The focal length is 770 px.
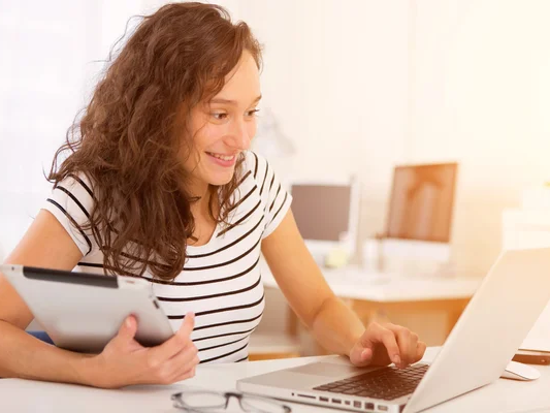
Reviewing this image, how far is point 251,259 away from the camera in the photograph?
1666 millimetres

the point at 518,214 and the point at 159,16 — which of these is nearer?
the point at 159,16

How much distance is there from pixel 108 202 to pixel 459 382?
74 cm

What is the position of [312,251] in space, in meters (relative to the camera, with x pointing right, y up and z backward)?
(0.18, -0.22, -3.80)

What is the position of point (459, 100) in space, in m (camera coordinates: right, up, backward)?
(0.87, 0.50, -3.64)

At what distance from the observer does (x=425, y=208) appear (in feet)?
11.4

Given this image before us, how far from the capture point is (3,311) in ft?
4.16

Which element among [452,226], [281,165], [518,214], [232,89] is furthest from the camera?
[281,165]

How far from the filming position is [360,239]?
13.6 ft

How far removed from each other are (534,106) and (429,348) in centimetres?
211

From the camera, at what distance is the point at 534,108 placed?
11.0ft

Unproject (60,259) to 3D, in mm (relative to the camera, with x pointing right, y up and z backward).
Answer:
(-386, -96, -1398)

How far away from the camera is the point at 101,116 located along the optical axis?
1.57 meters

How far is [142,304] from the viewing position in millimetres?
948

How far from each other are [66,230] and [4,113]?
8.03 ft

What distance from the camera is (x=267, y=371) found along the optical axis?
4.17ft

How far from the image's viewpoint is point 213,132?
1.50 m

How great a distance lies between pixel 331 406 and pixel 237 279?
2.02 ft

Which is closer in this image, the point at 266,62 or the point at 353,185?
the point at 353,185

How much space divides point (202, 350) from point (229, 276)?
0.16 m

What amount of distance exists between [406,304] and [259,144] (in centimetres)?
142

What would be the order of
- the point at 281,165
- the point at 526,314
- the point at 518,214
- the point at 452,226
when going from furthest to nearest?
the point at 281,165, the point at 452,226, the point at 518,214, the point at 526,314

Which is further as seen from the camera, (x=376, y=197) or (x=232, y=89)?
(x=376, y=197)
